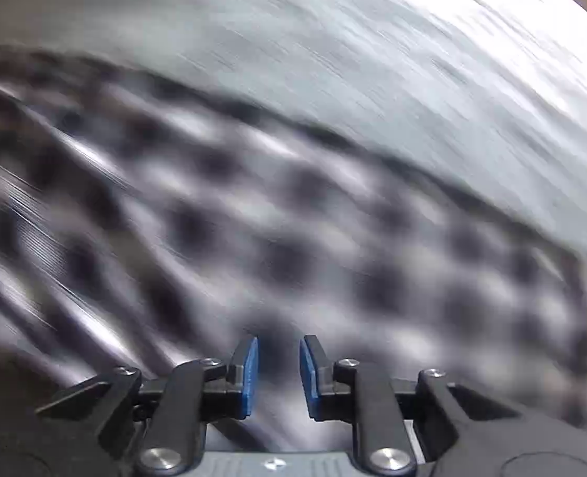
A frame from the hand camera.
Prompt: Depth reading at the surface at x=487, y=196?
A. 0.068 meters B. 0.140 meters C. 0.292 meters
Response: C

Prompt: Depth reading at the surface at x=229, y=207?
A. 0.116 meters B. 0.241 meters C. 1.048 meters D. 0.502 meters
Response: B

Prompt: Depth reading at the surface at x=543, y=61?
A. 0.093 meters B. 0.204 meters C. 0.447 meters
Response: C

Prompt: Depth reading at the surface at x=516, y=24?
A. 0.169 meters B. 0.492 meters C. 0.288 meters
Response: B

